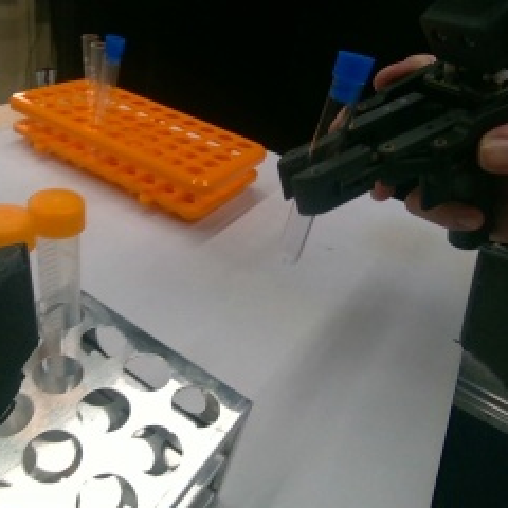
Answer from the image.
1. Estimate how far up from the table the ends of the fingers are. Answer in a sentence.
I'd estimate 155 mm.
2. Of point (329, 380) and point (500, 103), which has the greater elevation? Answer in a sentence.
It's point (500, 103).
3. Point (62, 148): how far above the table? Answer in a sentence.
It's 18 mm up.
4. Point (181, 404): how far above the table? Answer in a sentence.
Its height is 74 mm.
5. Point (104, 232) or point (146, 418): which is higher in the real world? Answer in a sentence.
Point (146, 418) is higher.
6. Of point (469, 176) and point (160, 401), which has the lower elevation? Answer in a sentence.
It's point (160, 401).
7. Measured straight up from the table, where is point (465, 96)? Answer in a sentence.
It's 171 mm up.
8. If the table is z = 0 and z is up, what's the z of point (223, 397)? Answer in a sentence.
It's 74 mm up.
